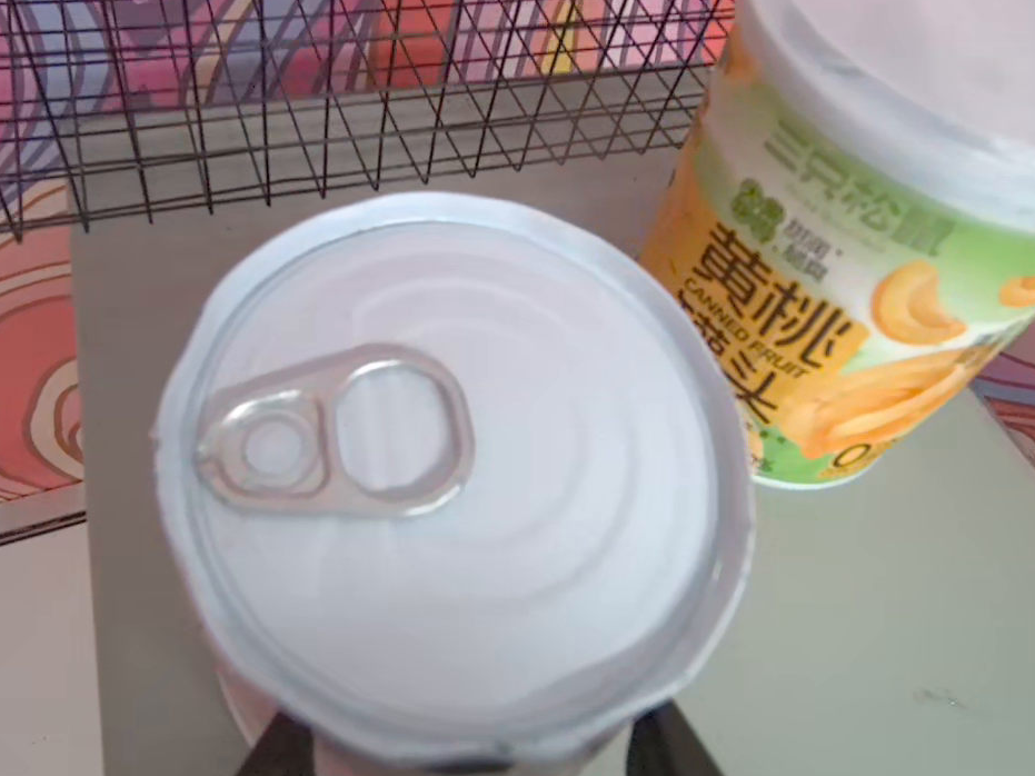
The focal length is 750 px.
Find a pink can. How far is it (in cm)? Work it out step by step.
Pixel: (455, 476)
Edge pixels: (191, 598), (732, 397)
Apparent span = √((732 − 191)² + (598 − 397)²) = 577 px
Physical span ≈ 7.2 cm
Depth = focal length × physical span ÷ apparent span = 750 × 7.2 ÷ 577 = 9.4 cm
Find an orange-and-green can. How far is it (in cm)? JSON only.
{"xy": [927, 187], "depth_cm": 10.8}
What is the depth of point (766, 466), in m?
0.163
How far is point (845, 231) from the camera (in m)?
0.120
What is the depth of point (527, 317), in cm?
10.6
